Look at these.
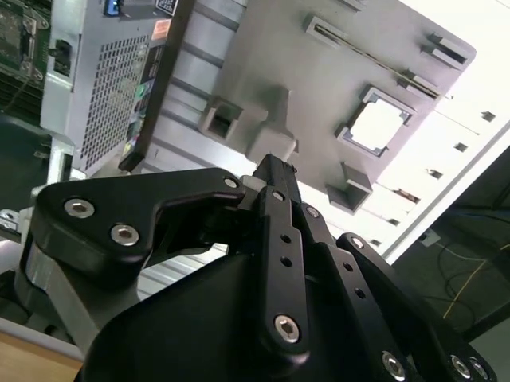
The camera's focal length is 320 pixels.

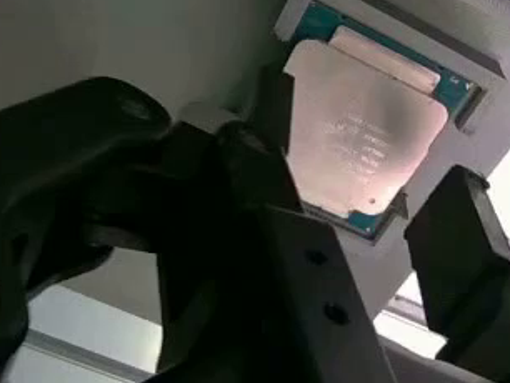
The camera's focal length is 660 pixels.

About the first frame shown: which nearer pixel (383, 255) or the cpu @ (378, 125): the cpu @ (378, 125)
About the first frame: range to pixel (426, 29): 29.5 centimetres
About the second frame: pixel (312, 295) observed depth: 7.9 centimetres
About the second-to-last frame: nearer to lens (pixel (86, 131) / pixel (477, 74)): pixel (86, 131)
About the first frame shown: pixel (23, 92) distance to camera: 35.2 centimetres
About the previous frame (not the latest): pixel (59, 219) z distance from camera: 6.6 centimetres
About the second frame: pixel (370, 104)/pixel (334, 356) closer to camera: pixel (334, 356)
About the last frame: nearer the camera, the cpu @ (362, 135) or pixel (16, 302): pixel (16, 302)
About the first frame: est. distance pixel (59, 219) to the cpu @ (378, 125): 32.4 centimetres
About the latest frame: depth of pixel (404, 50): 15.9 centimetres
